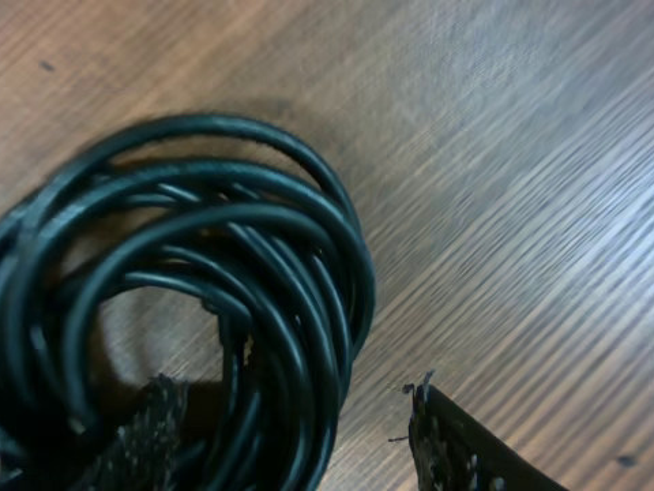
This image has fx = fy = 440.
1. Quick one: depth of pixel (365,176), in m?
around 0.132 m
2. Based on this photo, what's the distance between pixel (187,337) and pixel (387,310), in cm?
around 6.0 cm
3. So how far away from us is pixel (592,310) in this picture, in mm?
around 150 mm
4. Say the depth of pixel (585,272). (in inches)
around 5.8 in
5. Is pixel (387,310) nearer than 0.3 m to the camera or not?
yep
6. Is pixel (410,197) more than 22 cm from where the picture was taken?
nope
